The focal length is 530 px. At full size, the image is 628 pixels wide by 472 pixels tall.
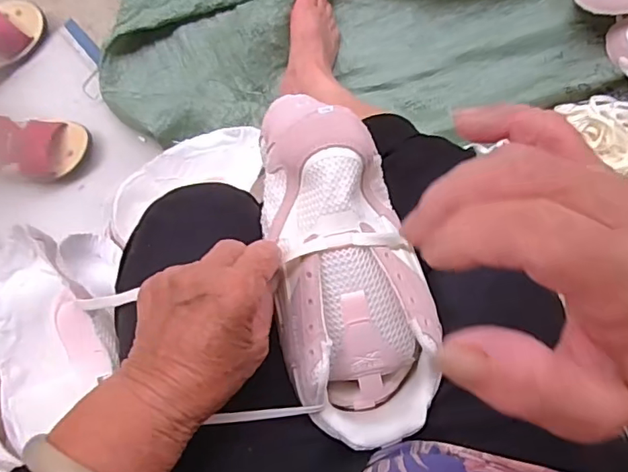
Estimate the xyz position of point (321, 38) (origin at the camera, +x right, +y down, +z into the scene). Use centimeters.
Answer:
(1.2, -26.7, 74.4)

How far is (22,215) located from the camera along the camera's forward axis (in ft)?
2.524

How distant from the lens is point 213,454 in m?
0.316

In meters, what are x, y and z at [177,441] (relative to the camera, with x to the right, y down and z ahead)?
(-0.069, 0.105, 0.269)

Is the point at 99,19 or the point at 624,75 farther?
the point at 99,19

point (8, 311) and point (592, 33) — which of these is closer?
point (8, 311)

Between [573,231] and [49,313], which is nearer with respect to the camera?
[573,231]

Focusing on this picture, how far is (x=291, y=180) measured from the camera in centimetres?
35.7

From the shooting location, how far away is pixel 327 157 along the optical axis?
0.335 metres

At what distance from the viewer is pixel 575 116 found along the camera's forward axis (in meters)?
0.741

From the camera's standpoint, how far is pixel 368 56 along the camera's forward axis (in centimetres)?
79.7

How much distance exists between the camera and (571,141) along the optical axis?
182mm

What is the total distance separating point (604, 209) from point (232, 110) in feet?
2.217

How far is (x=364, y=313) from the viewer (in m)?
0.341

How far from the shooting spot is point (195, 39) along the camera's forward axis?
2.652ft

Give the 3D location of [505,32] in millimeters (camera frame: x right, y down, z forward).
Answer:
(281, -295, 784)

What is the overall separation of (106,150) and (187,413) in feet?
1.975

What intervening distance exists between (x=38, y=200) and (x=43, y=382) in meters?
0.356

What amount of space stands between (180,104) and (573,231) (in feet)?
2.274

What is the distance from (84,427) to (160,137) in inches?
21.36

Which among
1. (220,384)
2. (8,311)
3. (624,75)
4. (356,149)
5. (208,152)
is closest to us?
(220,384)

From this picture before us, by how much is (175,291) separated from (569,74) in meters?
0.697

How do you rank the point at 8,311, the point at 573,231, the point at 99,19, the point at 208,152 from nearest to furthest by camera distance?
the point at 573,231
the point at 8,311
the point at 208,152
the point at 99,19
